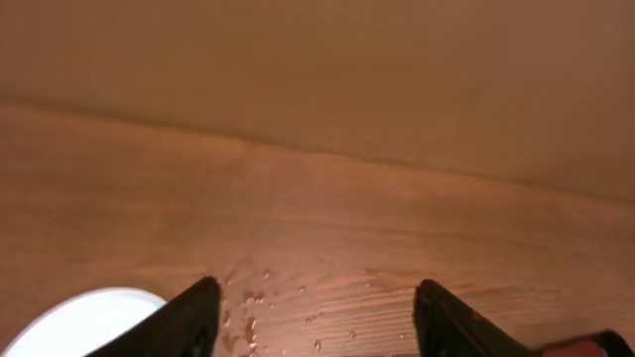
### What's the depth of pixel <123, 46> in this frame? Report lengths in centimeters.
47.5 cm.

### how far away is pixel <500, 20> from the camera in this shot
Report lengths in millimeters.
460 mm.

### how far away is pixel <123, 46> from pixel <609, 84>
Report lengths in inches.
31.5 in.

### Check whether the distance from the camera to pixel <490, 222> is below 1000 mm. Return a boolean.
True

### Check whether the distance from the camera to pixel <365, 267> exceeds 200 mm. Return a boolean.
True

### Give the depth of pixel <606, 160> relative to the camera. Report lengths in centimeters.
71.3 cm.

